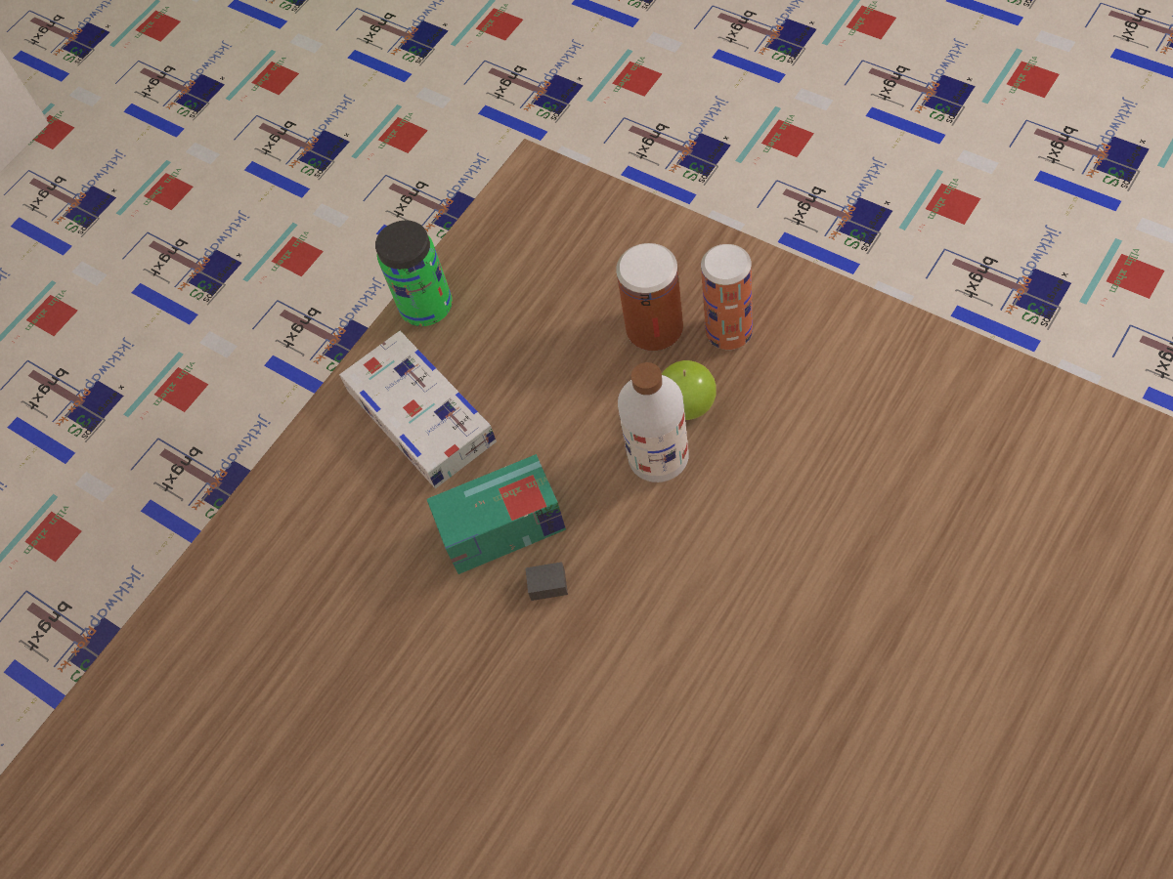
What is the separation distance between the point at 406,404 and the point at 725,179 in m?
1.138

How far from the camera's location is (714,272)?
1419mm

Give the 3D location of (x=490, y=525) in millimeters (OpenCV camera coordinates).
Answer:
(-98, 88, 1381)

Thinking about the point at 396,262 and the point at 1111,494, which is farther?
the point at 396,262

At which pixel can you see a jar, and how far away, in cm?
(413,272), 150.0 cm

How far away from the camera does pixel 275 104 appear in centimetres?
267.4

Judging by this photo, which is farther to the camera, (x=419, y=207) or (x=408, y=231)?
(x=419, y=207)

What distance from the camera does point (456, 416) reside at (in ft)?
4.864

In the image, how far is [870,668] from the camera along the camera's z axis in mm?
1329

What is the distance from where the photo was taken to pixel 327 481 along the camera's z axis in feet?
4.940

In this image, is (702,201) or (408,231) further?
(702,201)

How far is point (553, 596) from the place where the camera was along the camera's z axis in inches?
55.26

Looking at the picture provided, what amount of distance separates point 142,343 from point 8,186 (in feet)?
1.711

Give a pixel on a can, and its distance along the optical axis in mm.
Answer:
(650, 296), 1442 mm

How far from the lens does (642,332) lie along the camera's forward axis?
1.505 m

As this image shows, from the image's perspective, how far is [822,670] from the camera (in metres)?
1.333

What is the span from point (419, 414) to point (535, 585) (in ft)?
0.793

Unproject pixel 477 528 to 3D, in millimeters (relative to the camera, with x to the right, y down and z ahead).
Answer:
(-111, 91, 1381)

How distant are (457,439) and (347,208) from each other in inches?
46.32
